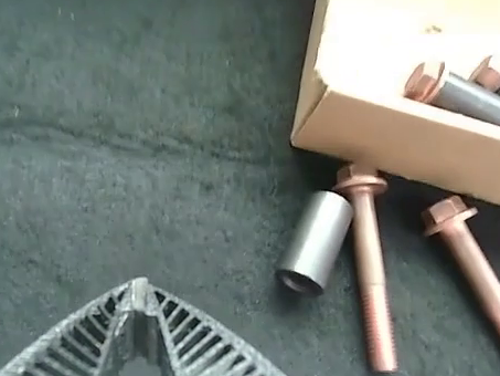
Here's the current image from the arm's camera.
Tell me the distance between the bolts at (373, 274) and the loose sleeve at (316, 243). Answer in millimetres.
25 millimetres
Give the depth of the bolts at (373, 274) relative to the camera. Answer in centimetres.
18.2 centimetres
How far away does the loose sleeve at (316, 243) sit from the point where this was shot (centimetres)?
17.6 centimetres
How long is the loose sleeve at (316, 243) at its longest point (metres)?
0.039 metres
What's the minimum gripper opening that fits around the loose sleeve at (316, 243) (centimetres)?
1.7 centimetres
